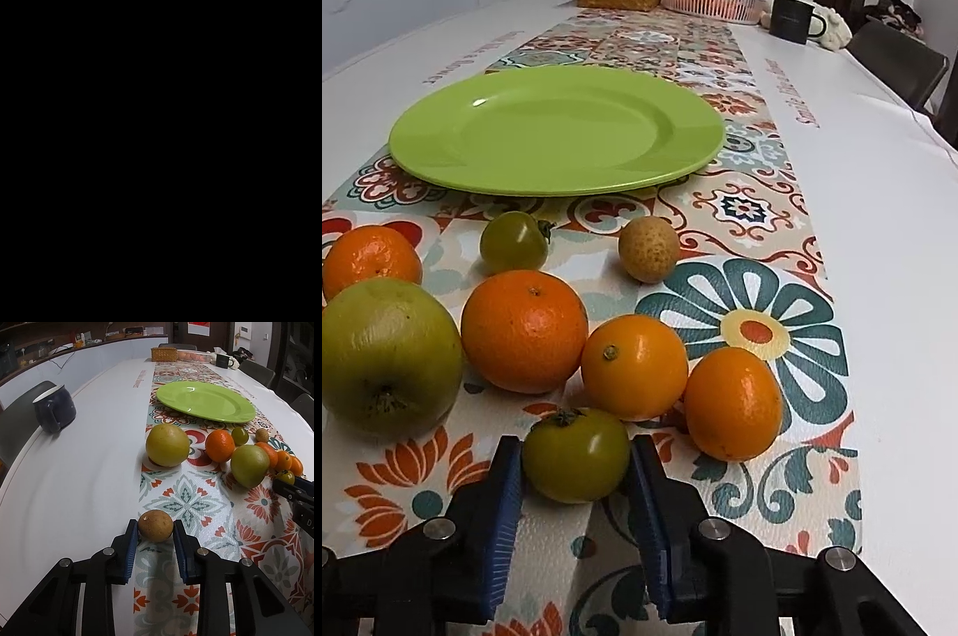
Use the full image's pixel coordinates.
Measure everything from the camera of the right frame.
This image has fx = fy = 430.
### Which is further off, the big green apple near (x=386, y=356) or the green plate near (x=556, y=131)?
The green plate.

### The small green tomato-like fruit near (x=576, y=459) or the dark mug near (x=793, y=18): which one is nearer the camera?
The small green tomato-like fruit.

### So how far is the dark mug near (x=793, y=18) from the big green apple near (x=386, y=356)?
36.8 in.

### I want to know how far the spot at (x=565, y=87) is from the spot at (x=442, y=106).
4.0 in.

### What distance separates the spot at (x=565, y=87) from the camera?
12.2 in.

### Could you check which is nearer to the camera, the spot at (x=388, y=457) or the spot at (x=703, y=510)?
The spot at (x=703, y=510).

